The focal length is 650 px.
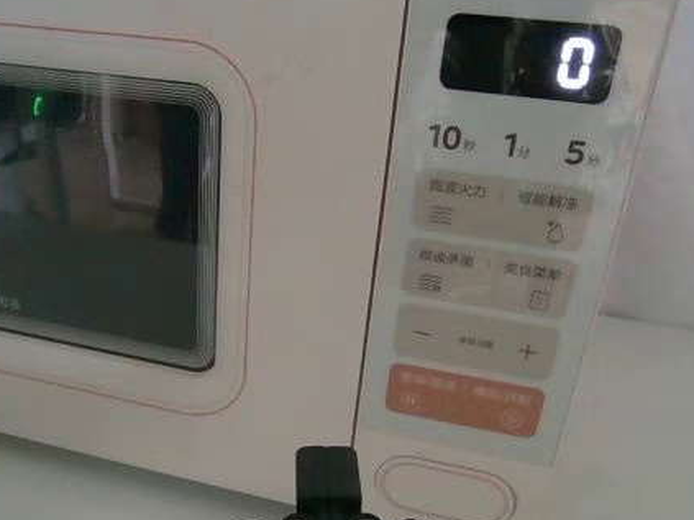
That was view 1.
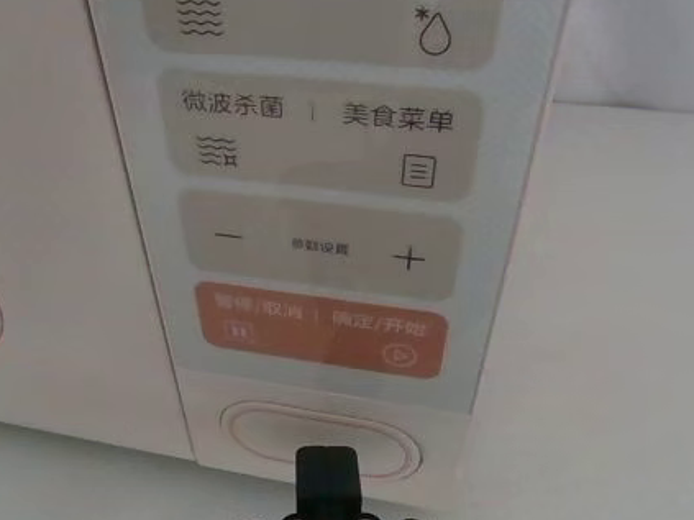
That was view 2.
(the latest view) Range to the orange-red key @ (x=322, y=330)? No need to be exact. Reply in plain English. Maybe 15 cm.
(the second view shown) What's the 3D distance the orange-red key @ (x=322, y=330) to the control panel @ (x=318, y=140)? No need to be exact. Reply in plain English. Around 5 cm.
